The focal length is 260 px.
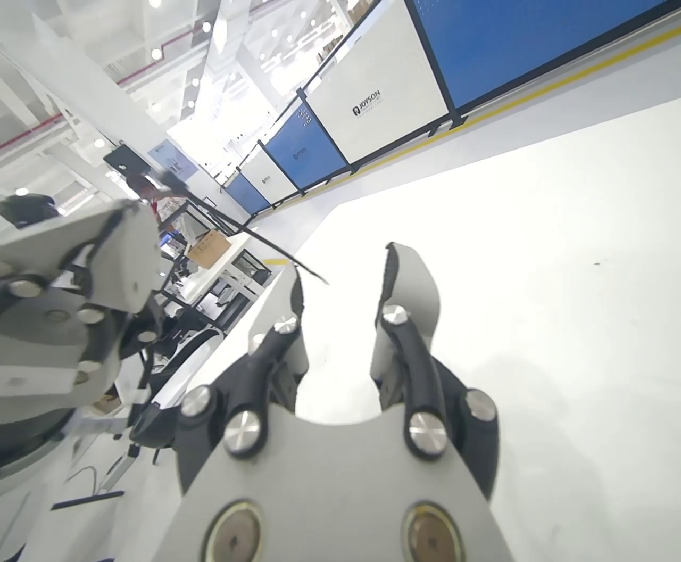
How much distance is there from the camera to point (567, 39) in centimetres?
150.7

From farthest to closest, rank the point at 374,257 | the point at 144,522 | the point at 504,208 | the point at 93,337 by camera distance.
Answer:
the point at 144,522 > the point at 374,257 > the point at 504,208 > the point at 93,337

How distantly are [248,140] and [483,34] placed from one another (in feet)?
15.583

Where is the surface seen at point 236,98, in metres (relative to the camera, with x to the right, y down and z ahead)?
(-2.294, -3.578, 4.986)

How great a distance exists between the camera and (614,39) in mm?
1424

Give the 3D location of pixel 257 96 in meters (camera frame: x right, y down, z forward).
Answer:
(-1.870, -3.662, 5.063)

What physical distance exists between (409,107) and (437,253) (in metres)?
2.493

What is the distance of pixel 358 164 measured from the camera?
3070 millimetres

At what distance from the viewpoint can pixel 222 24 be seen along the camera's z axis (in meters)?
4.429

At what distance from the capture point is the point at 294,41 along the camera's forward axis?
4819 mm

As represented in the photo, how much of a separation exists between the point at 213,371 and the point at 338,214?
467mm

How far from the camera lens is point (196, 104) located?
515.9 centimetres

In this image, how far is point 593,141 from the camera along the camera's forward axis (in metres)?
0.275

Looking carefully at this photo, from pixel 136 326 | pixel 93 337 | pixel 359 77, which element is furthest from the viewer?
pixel 359 77

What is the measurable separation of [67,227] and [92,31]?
665.1cm

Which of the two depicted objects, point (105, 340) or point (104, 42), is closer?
point (105, 340)

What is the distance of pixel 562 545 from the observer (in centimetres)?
11.8

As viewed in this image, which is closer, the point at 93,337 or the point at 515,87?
the point at 93,337

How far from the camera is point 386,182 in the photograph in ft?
7.486

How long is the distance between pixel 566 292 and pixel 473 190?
20.6 centimetres

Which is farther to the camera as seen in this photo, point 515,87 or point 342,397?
point 515,87

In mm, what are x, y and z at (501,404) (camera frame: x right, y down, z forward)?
(113, 98, 172)

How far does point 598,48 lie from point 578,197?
2.243 m
